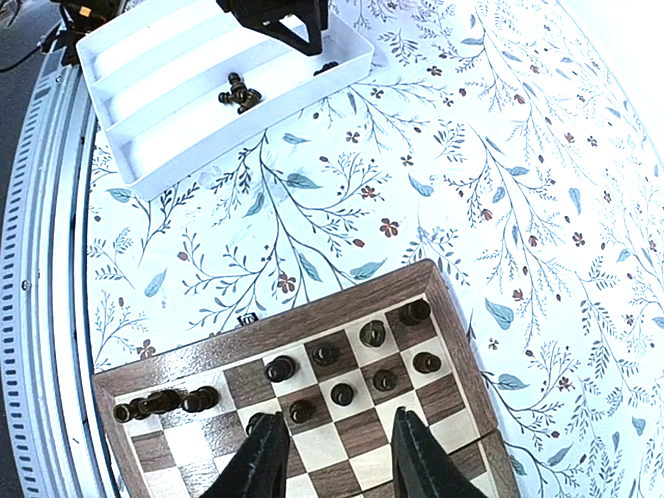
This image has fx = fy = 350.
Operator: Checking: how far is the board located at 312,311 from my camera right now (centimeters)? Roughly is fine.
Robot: 25
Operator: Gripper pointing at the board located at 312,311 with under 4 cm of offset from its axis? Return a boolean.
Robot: false
